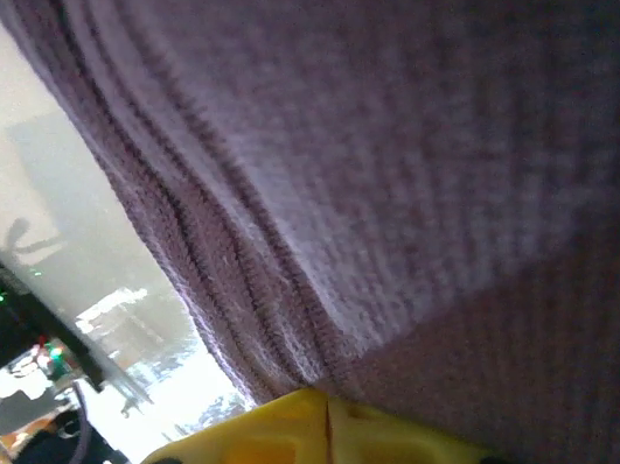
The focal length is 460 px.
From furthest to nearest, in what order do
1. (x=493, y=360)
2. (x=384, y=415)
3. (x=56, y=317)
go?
(x=56, y=317) → (x=384, y=415) → (x=493, y=360)

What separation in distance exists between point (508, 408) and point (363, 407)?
0.03 meters

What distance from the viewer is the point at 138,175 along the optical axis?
0.07m

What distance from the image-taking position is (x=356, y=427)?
0.07 meters

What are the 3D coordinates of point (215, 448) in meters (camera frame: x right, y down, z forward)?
(-0.014, 0.032, 0.066)

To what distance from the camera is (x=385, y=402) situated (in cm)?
7.3

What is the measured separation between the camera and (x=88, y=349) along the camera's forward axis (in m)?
0.35

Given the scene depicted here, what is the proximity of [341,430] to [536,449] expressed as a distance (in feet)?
0.09

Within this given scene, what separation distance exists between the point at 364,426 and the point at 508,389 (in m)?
0.03

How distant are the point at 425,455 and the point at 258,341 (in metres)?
0.03

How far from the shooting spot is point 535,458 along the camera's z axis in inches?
2.42

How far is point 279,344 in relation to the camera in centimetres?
7.9

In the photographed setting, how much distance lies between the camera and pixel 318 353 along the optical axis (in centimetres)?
7.4

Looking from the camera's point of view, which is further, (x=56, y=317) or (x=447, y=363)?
(x=56, y=317)

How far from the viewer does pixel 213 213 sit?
2.71 inches

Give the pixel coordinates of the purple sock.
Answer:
[423, 176]

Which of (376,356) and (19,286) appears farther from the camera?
(19,286)

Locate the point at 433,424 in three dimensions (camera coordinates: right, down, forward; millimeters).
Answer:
(19, 30, 70)
